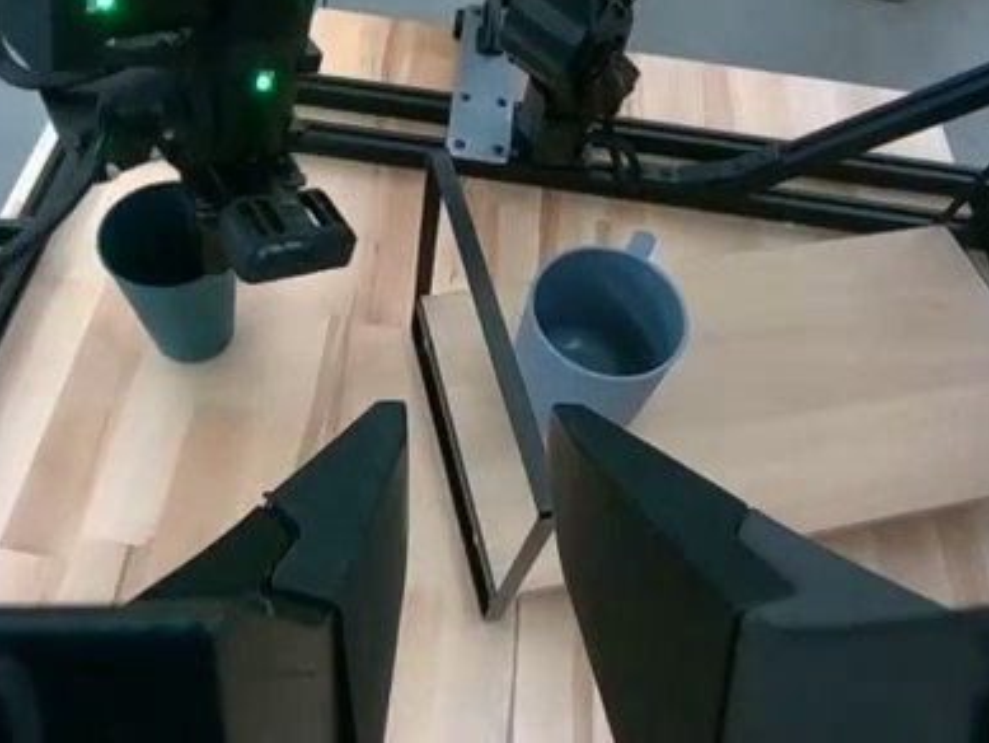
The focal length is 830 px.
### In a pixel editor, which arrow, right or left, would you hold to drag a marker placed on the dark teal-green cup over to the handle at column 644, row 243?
Right.

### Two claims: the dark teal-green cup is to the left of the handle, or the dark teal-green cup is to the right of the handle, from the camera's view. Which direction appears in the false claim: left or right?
Right.

